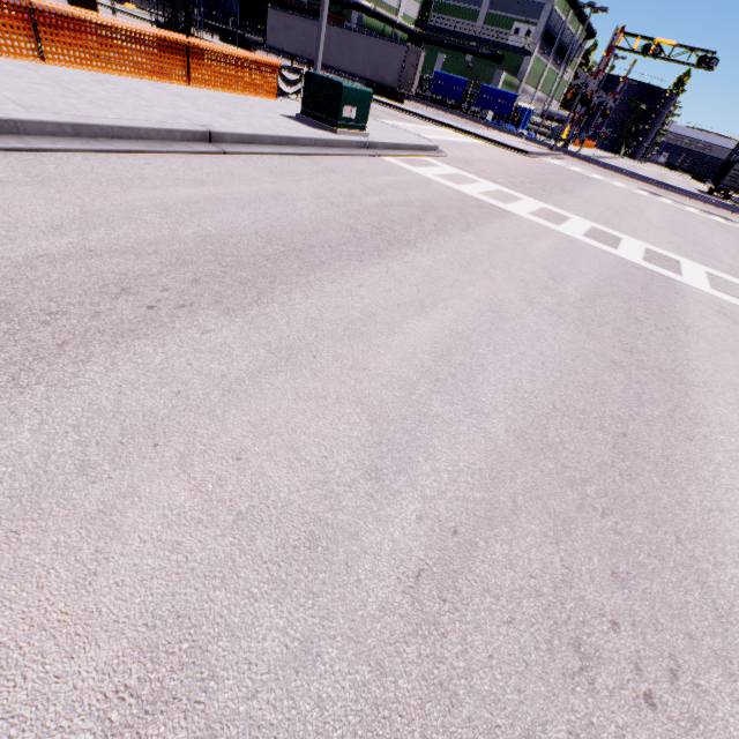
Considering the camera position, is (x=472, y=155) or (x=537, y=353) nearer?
(x=537, y=353)

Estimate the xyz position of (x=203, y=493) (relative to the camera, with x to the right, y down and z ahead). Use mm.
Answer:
(-837, 627, 1866)

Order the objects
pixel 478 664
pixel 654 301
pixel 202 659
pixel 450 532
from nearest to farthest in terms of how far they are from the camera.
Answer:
pixel 202 659 < pixel 478 664 < pixel 450 532 < pixel 654 301

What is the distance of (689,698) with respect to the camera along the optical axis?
1.69m

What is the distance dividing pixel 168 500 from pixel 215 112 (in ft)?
30.3

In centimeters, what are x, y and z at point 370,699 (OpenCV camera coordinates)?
(0, 126, 141)

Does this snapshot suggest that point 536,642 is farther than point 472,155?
No

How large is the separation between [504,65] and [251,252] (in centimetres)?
6325

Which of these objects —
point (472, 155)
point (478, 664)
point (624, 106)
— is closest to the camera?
point (478, 664)

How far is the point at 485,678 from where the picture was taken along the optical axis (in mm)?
1554

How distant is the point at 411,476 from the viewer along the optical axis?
226 centimetres

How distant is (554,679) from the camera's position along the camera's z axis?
161cm

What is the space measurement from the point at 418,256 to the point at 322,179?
3.21 meters

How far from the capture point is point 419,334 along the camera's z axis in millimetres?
3555

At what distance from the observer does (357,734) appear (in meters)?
1.33

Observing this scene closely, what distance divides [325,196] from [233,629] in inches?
243

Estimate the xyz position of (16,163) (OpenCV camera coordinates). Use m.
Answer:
(-4.11, -2.40, 4.31)

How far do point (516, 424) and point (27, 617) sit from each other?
113 inches

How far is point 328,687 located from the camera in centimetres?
141

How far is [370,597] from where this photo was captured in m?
1.68

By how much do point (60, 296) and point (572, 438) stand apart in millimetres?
4036

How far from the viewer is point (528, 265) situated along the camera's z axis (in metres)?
6.05
